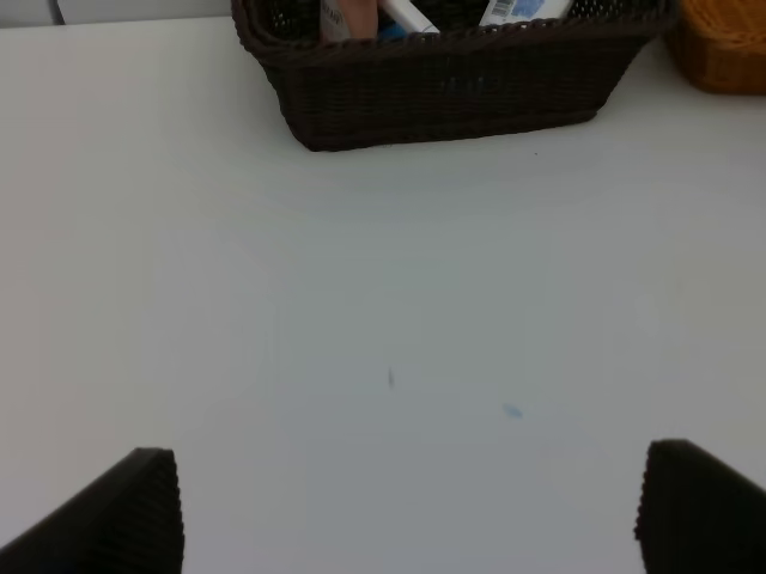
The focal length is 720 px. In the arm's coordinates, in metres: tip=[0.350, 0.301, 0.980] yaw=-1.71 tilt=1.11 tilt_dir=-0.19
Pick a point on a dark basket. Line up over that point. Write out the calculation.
Dark basket: pixel (455, 90)
Going straight down, the gripper lands: below the picture
Gap right in the picture ≈ 0.057 m
Gap up in the picture ≈ 0.344 m
Picture right, in the arm's axes = (cos(yaw), sin(yaw)) = (cos(-1.71), sin(-1.71)) = (-0.139, -0.990)
Picture up, in the arm's axes = (-sin(yaw), cos(yaw)) = (0.990, -0.139)
Move = gap right · picture right + gap up · picture up = 0.057 · (-0.139, -0.990) + 0.344 · (0.990, -0.139) = (0.333, -0.104) m
New position = tip + move = (0.350, 0.301) + (0.333, -0.104) = (0.683, 0.197) m
Length of the move = √(0.333² + (-0.104)²) = 0.349 m
Already lined up (within 0.02 m)? 0.349 ≥ 0.02, so no
